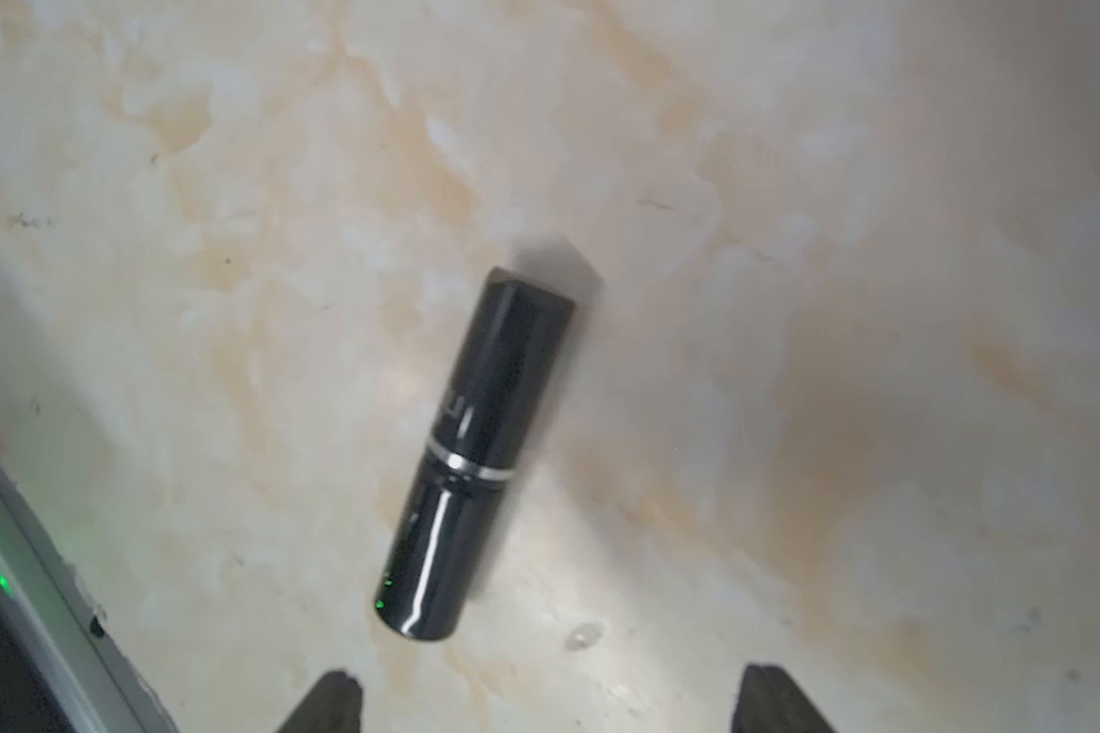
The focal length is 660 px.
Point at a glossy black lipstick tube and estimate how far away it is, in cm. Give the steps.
Location: (513, 337)
Edge pixels: (403, 634), (533, 284)
Span in pixels = sqrt((533 - 403)**2 + (634 - 284)**2) = 373 px
Physical span ~ 7.6 cm
Depth = focal length * physical span / span in pixels = 660 * 7.6 / 373 = 13.4 cm
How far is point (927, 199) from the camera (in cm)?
12.9
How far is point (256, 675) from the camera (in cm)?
17.2
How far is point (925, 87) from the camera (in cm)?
12.8
